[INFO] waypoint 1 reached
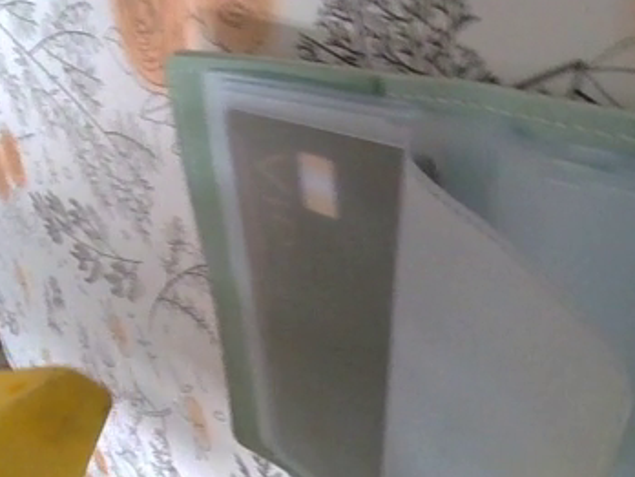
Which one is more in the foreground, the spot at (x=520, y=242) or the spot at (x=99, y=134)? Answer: the spot at (x=520, y=242)
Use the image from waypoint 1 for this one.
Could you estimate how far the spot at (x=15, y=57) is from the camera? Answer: about 273 millimetres
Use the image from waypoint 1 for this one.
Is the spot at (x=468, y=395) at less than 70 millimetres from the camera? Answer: no
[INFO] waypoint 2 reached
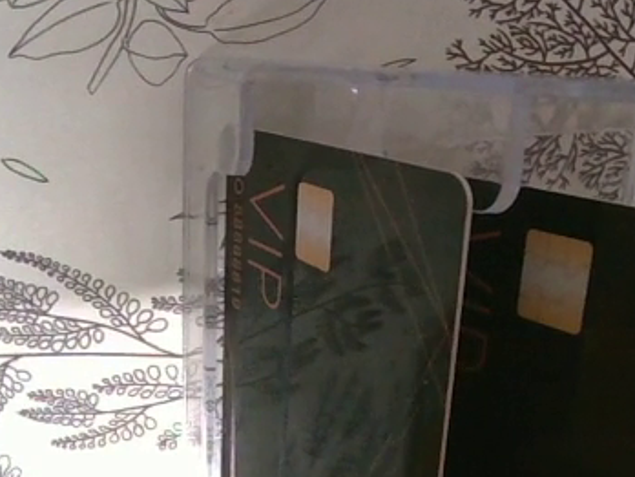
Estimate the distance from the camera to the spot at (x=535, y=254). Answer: about 83 millimetres
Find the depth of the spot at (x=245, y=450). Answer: about 110 millimetres
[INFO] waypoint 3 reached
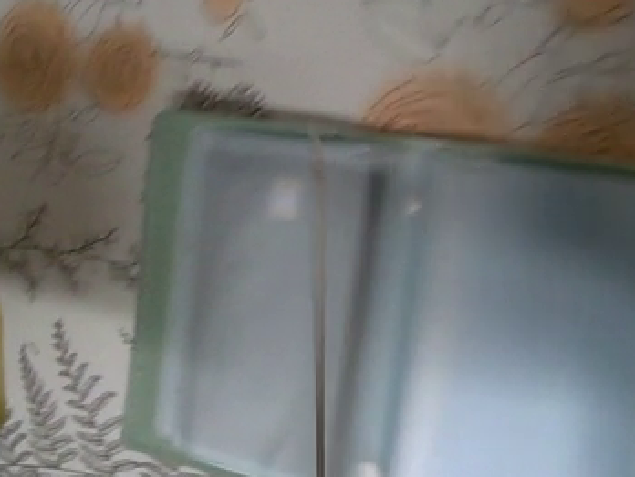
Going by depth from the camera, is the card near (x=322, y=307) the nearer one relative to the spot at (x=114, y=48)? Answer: yes
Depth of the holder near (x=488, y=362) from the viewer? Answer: about 177 millimetres
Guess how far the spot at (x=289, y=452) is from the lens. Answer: about 202 millimetres
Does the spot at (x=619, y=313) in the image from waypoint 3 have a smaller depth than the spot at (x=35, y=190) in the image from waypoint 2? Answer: no
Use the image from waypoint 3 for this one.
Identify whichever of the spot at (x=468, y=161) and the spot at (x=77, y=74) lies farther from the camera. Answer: the spot at (x=77, y=74)
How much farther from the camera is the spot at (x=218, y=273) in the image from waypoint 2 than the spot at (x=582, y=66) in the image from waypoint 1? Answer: 34 millimetres
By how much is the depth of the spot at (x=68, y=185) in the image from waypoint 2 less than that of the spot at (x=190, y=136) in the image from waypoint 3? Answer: 101 millimetres
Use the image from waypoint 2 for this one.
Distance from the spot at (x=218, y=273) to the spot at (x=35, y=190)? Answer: about 33 millimetres
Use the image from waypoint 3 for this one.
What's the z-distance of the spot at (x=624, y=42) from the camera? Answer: about 163 millimetres
